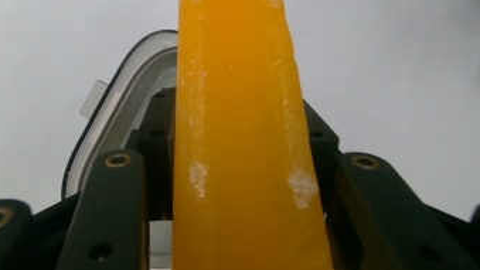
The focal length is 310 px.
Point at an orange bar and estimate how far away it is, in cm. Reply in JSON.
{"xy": [251, 245], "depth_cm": 6.7}
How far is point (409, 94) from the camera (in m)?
0.23
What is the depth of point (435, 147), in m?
0.22
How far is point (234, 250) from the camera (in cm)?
6.6
